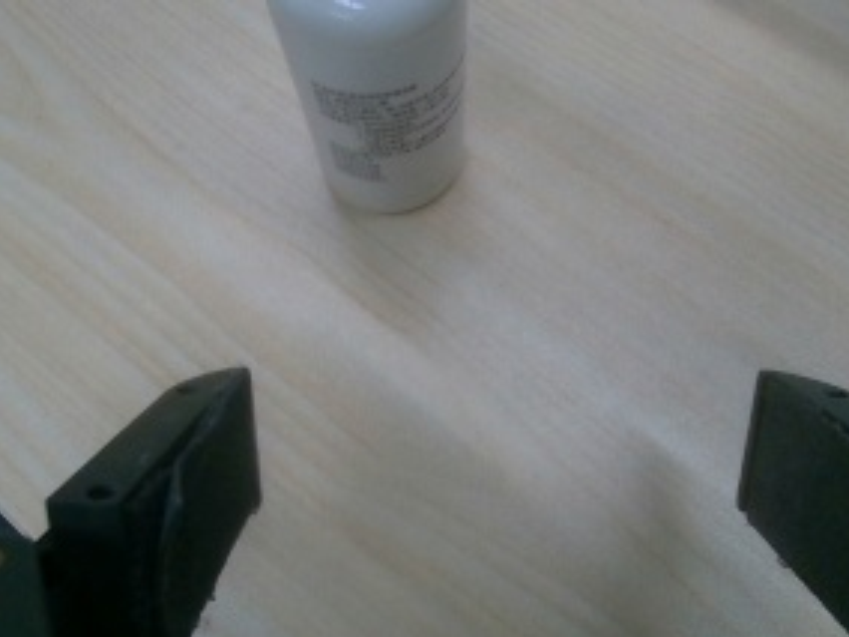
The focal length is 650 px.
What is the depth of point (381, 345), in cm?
12.5
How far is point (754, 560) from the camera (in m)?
0.112
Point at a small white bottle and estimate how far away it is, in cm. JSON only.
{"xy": [384, 97], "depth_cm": 9.9}
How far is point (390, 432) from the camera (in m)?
0.120
